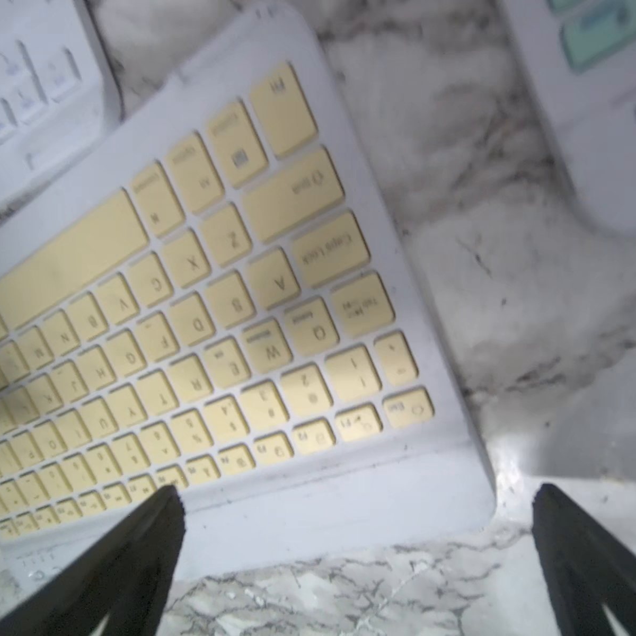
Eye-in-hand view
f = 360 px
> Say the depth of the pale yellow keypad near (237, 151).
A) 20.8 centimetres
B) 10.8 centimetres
B)
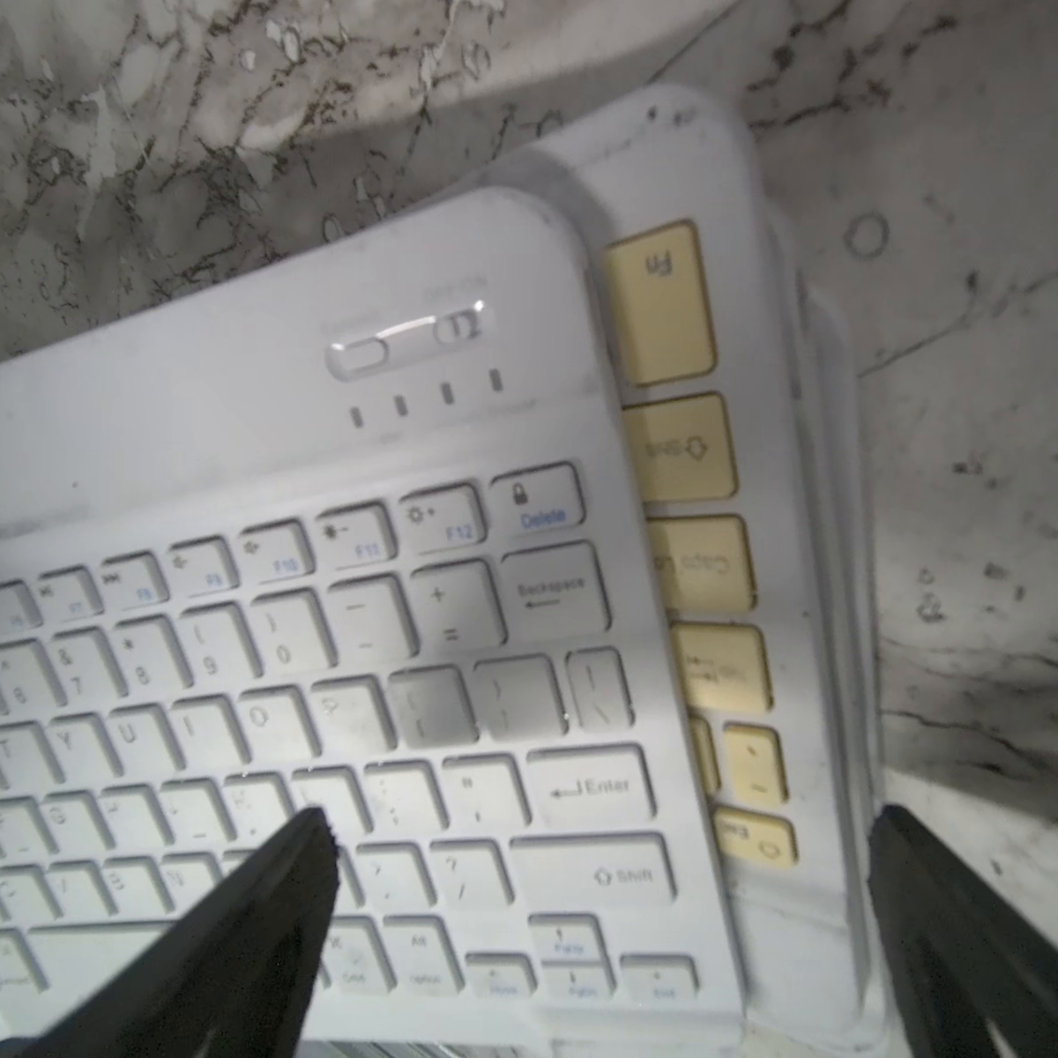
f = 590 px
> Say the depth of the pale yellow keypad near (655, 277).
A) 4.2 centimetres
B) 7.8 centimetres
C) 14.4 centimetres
B)
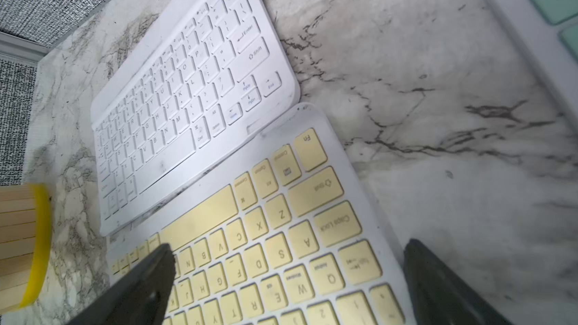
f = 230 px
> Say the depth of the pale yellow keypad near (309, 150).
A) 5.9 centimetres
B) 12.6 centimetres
B)
